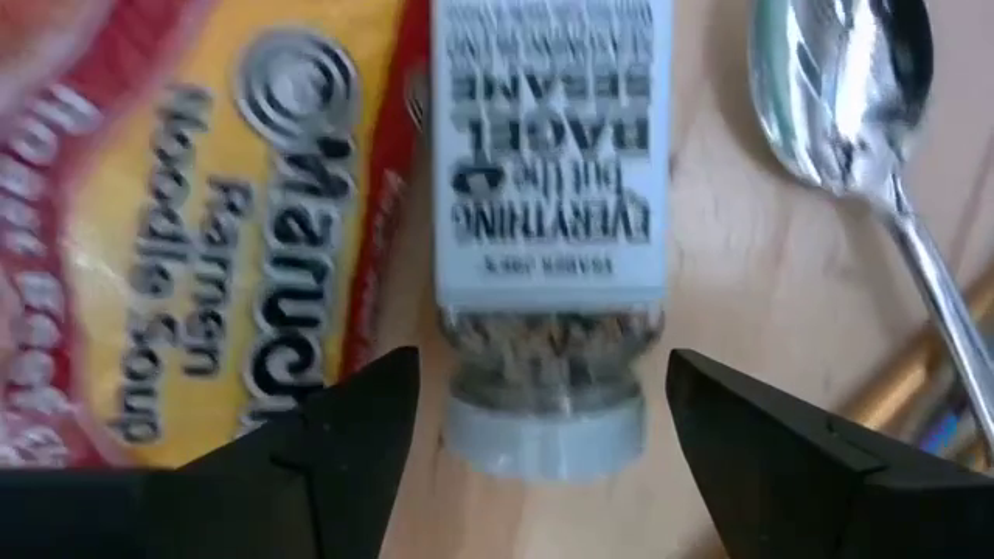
Looking at the wrist feed, should the fingers be moved up or down to point at the seasoning jar at (552, 173)? Format: JSON
Answer: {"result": "up"}
Is the tool tip closer to the red-and-yellow ramen packet at (188, 233) or the grey cap at (544, 432)? Format: JSON
Answer: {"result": "grey cap"}
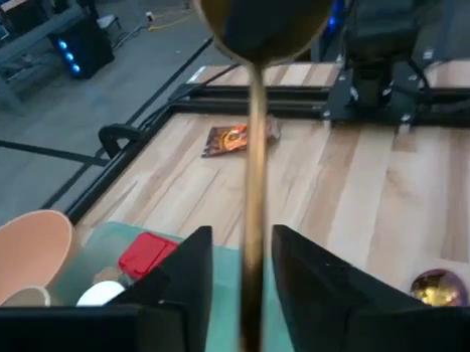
Looking at the wrist feed, should the fingers be moved up or down to point at the handle at (252, 211)? Format: JSON
Answer: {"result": "up"}
